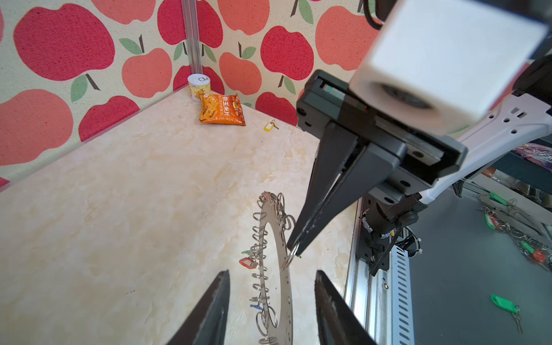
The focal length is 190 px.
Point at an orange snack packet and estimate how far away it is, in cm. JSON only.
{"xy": [223, 110], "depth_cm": 62.9}
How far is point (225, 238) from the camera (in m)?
0.408
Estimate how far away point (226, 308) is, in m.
0.090
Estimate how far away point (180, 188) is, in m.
0.465
